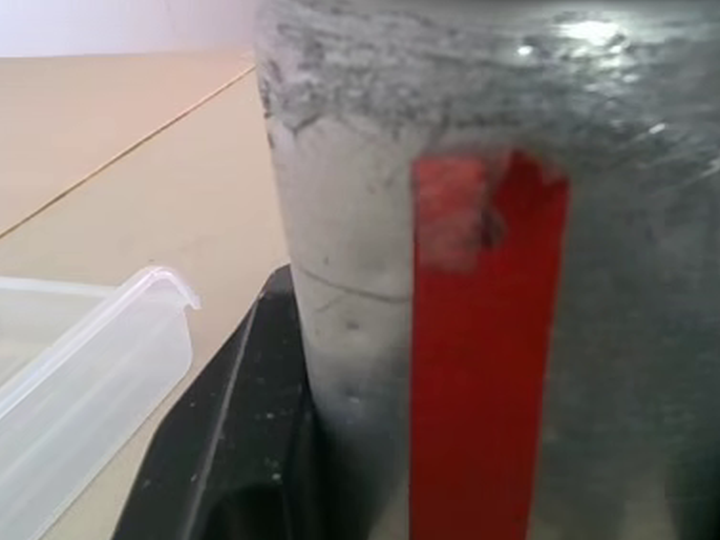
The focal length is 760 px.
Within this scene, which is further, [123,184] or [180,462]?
[123,184]

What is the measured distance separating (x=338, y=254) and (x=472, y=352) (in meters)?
0.013

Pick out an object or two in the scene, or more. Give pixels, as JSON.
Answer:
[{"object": "jar", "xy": [545, 302]}]

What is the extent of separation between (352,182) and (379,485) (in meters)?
0.026

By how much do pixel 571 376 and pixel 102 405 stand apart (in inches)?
8.00

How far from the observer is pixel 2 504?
0.205 m

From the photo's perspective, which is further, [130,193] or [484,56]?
[130,193]

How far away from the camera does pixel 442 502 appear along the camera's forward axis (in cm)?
6.2

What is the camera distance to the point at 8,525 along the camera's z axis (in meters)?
0.206

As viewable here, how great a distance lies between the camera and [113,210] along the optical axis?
38.9 cm

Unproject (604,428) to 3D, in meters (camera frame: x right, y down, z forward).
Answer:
(0.019, 0.012, 0.057)

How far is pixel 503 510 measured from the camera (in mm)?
62

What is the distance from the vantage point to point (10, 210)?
1.329 ft

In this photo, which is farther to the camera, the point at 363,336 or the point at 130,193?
the point at 130,193

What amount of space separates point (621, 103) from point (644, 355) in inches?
0.74

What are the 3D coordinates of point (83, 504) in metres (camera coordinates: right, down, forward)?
(-0.073, 0.063, 0.210)

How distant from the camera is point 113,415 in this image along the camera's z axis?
0.781 ft

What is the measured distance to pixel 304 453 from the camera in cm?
6.4
